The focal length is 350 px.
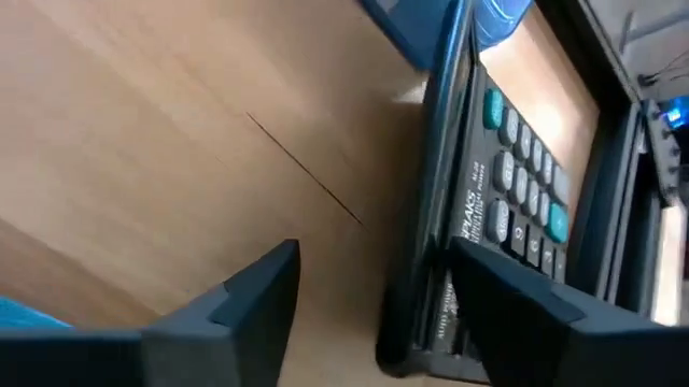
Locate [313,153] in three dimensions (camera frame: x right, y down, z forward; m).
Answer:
(-0.011, -0.015, 0.124)

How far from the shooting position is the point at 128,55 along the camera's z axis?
9.5 cm

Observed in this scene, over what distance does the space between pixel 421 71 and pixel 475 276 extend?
0.11 metres

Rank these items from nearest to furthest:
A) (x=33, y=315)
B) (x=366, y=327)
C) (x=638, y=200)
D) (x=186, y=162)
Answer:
1. (x=33, y=315)
2. (x=186, y=162)
3. (x=366, y=327)
4. (x=638, y=200)

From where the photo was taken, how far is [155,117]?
0.10 m

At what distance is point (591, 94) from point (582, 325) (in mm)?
274

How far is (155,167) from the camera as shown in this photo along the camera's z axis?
95 mm

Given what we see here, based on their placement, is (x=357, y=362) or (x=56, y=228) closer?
(x=56, y=228)

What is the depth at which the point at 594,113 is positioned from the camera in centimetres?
26.5

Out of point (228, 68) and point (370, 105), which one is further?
point (370, 105)

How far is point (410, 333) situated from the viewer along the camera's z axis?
0.08 metres

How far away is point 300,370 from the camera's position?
11.0 centimetres

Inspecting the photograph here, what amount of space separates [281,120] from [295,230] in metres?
0.04

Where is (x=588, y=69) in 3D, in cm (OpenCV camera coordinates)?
(18.1, -9.3, 25.7)

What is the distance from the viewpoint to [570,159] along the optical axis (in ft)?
0.76

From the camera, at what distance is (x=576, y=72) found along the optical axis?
0.26 meters

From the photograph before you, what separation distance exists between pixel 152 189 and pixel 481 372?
106 millimetres

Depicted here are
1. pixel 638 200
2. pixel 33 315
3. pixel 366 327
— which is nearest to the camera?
pixel 33 315

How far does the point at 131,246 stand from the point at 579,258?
9.13 inches

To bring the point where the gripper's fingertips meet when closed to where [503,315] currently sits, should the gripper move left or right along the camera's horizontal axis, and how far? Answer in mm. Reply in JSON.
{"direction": "right", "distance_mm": 24}

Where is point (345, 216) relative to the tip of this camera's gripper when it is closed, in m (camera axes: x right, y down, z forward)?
(-0.011, -0.011, 0.019)

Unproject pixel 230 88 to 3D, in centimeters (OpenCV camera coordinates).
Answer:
(-3.6, -3.4, 11.0)

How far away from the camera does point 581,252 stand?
211mm

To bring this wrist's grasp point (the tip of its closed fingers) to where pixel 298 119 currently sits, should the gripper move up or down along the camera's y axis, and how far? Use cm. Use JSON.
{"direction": "up", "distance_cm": 4.5}

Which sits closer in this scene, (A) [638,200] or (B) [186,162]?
(B) [186,162]

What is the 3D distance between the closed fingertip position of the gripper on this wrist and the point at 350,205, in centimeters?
2.7
